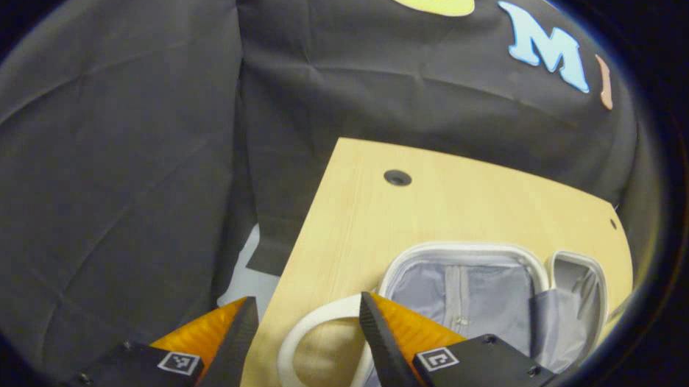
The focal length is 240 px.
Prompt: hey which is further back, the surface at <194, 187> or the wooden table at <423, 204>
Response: The surface at <194, 187> sits farther back.

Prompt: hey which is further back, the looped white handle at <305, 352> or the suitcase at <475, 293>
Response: The suitcase sits farther back.

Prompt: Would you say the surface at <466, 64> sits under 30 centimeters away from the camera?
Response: nope

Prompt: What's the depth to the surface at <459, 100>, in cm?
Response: Approximately 63.8 centimeters.

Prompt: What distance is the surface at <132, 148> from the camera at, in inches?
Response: Around 14.7 inches.

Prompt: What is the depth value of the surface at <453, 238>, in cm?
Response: I'd estimate 35.9 centimeters.

